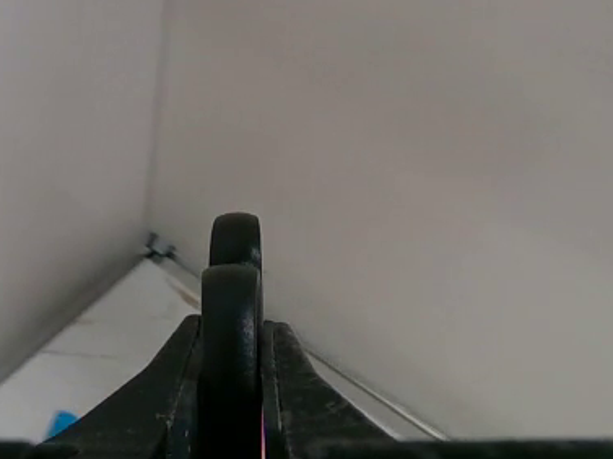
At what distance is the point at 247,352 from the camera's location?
106 mm

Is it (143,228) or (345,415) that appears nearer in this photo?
(345,415)

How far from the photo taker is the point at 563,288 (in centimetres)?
41.8

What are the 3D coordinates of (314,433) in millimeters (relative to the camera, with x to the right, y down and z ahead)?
(1, 26, 80)

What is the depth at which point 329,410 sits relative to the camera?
0.294 ft

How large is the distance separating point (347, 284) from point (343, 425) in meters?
0.43

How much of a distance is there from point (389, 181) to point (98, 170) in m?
0.22

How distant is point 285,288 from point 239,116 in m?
0.16

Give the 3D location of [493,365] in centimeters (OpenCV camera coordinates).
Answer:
(14.0, 10.2, 48.1)

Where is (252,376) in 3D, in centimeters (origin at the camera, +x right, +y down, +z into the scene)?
(-0.9, 2.4, 10.4)

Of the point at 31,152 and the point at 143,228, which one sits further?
the point at 143,228

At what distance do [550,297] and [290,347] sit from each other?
34.6 centimetres

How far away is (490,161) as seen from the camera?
1.304ft

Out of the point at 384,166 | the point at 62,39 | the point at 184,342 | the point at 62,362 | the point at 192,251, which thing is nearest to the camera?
the point at 184,342

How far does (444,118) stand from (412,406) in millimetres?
269

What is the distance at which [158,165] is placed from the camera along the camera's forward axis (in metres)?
0.55

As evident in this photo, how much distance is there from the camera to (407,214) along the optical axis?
44.8 cm

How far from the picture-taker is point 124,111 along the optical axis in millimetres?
471

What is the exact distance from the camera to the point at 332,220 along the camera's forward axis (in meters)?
0.49

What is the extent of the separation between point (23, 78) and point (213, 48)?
14.2cm

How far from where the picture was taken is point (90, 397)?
1.494 ft

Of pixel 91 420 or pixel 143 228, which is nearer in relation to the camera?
pixel 91 420

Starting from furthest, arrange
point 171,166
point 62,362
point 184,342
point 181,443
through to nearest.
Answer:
point 171,166, point 62,362, point 184,342, point 181,443
